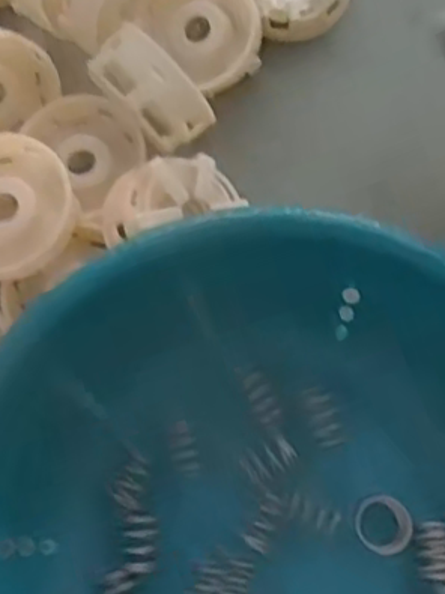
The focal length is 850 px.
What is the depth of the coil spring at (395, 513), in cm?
38.1
